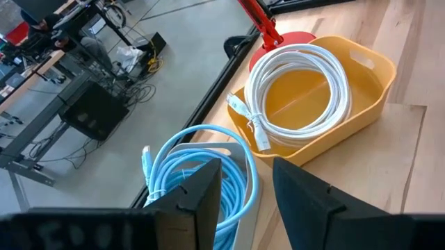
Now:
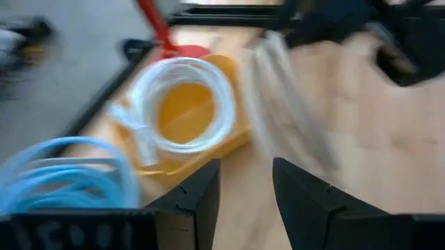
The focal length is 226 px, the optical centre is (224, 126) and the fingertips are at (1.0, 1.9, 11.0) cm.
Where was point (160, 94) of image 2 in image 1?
[270, 83]
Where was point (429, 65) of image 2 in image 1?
out of view
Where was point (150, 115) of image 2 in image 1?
[262, 103]
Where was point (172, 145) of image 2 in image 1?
[285, 131]
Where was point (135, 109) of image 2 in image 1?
[247, 98]
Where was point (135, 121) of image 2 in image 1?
[249, 109]
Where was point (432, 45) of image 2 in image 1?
out of view
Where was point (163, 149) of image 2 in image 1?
[275, 135]
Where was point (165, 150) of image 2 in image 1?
[278, 136]
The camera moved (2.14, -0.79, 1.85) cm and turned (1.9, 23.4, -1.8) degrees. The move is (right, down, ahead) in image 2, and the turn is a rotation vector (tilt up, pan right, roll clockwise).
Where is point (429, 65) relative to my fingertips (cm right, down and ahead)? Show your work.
Match in image 1: out of view, so can't triangulate
Estimated depth ≈ 15.1 cm
Right of the camera ≈ 13.9 cm
Down from the camera ≈ -4.2 cm
From the fingertips = (right, down, depth) - fingertips = (13.9, -4.2, 15.1) - (1.0, 1.9, 11.0) = (12.9, -6.1, 4.1) cm
Between the fingers? no
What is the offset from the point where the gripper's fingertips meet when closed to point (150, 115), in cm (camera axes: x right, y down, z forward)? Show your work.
Match in image 1: (262, 103)
Lens distortion: small
Without the rotation = (262, 103) rotated by (-1.9, -23.4, 1.8) degrees = (169, 110)
Disparity in x = 169 - 150 = 19 px
Pixels from centre = 169 - 224 = -55 px
Depth = (focal length × move right - pixels from centre × move ahead) / disparity = (226 × 2.14 - (-55) × 1.85) / 19 = (483.64 - (-101.75)) / 19 = 585.39 / 19 = 30.8 cm
Right of the camera = (x - centre x) × depth / focal length = (150 - 224) × 30.8 / 226 = -10.1 cm
Down from the camera = (y - centre y) × depth / focal length = (115 - 126) × 30.8 / 226 = -1.5 cm
From the fingertips = (right, down, depth) - fingertips = (-10.1, -1.5, 30.8) - (1.0, 1.9, 11.0) = (-11.1, -3.4, 19.8) cm
Between the fingers? no
